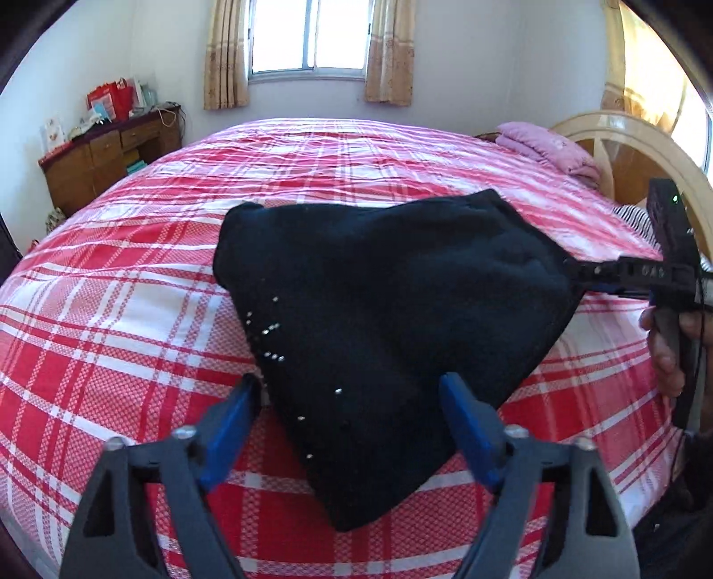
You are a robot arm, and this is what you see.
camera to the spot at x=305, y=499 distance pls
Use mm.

Roughly 92 mm.

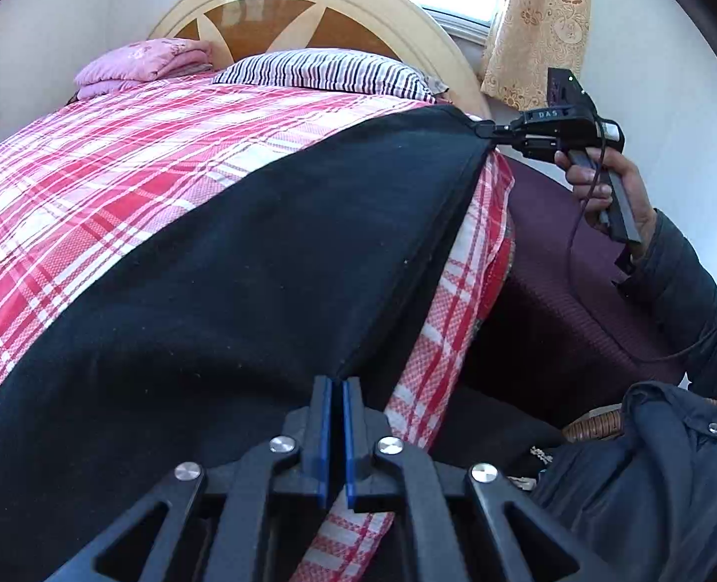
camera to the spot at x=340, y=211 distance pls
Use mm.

Roughly 191 mm.

